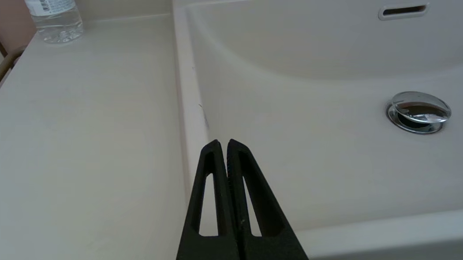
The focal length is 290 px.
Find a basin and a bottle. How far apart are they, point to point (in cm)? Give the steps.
Basin: pixel (295, 67), depth ~ 41.4 cm
Bottle: pixel (56, 16), depth ~ 44.5 cm
Difference in the image plane ~ 37.2 cm
Depth difference = 44.5 - 41.4 = 3.1 cm
Total distance = sqrt(difference in the image plane**2 + depth difference**2) = sqrt(37.2**2 + 3.1**2) = 37.3 cm
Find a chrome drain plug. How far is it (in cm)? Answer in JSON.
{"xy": [419, 111], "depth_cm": 35.9}
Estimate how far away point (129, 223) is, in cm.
27.0
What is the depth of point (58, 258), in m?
0.253
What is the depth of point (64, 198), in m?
0.293
